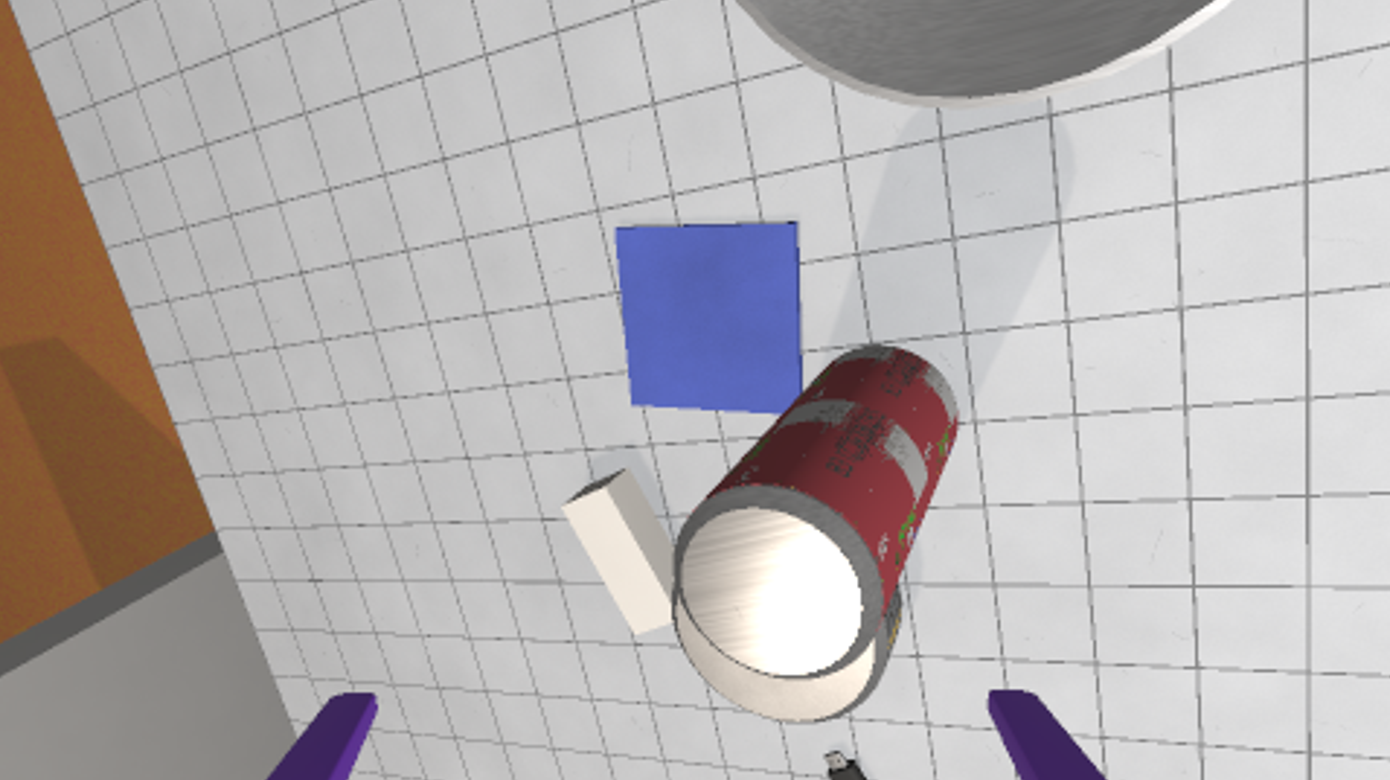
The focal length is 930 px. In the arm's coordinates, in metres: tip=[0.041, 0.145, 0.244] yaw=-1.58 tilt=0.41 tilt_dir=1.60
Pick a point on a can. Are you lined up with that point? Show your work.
Can: pixel (818, 516)
Spot straight below the gripper: (919, 343)
Gap right in the image ≈ 0.001 m
Gap up in the image ≈ -0.005 m
Image right, in the arm's axes = (cos(yaw), sin(yaw)) = (cos(-1.58), sin(-1.58)) = (-0.009, -1.000)
Image up, in the arm's axes = (-sin(yaw), cos(yaw)) = (1.000, -0.009)
Move = gap right × image right + gap up × image up = 0.001 × (-0.009, -1.000) + (-0.005) × (1.000, -0.009) = (-0.005, -0.001) m
New position = tip + move = (0.041, 0.145) + (-0.005, -0.001) = (0.036, 0.144) m
Distance to move = √((-0.005)² + (-0.001)²) = 0.005 m
Lined up (within 0.02 m)? 0.005 < 0.02, so yes
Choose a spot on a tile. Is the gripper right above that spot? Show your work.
Tile: pixel (713, 315)
Spot straight below the gripper: (919, 343)
Gap right in the image ≈ -0.074 m
Gap up in the image ≈ 0.004 m
Image right, in the arm's axes = (cos(yaw), sin(yaw)) = (cos(-1.58), sin(-1.58)) = (-0.009, -1.000)
Image up, in the arm's axes = (-sin(yaw), cos(yaw)) = (1.000, -0.009)
Move = gap right × image right + gap up × image up = -0.074 × (-0.009, -1.000) + 0.004 × (1.000, -0.009) = (0.005, 0.074) m
New position = tip + move = (0.041, 0.145) + (0.005, 0.074) = (0.046, 0.219) m
Distance to move = √(0.005² + 0.074²) = 0.074 m
Lined up (within 0.02 m)? 0.074 ≥ 0.02, so no
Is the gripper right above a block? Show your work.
Block: pixel (626, 548)
Spot straight below the gripper: (919, 343)
Gap right in the image ≈ -0.104 m
Gap up in the image ≈ -0.091 m
Image right, in the arm's axes = (cos(yaw), sin(yaw)) = (cos(-1.58), sin(-1.58)) = (-0.009, -1.000)
Image up, in the arm's axes = (-sin(yaw), cos(yaw)) = (1.000, -0.009)
Move = gap right × image right + gap up × image up = -0.104 × (-0.009, -1.000) + (-0.091) × (1.000, -0.009) = (-0.090, 0.105) m
New position = tip + move = (0.041, 0.145) + (-0.090, 0.105) = (-0.049, 0.250) m
Distance to move = √((-0.090)² + 0.105²) = 0.138 m
Lined up (within 0.02 m)? 0.138 ≥ 0.02, so no
